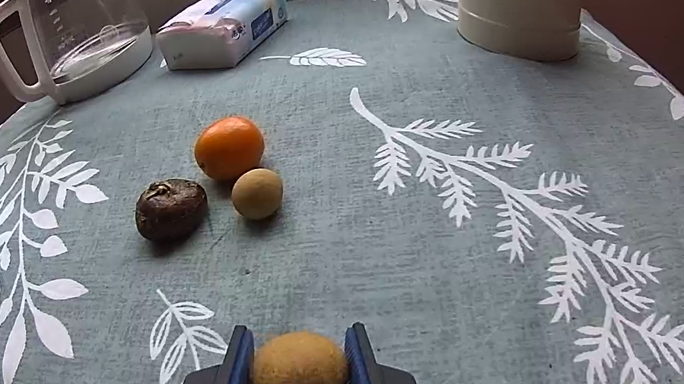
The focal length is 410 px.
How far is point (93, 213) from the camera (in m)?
0.253
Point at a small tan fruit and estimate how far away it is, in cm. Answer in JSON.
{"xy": [256, 192], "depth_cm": 20.7}
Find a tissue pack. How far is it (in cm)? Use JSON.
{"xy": [227, 24], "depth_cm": 35.0}
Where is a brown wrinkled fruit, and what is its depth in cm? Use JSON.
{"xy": [171, 206], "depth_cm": 21.1}
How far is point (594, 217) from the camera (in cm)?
17.1
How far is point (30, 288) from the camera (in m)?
0.216
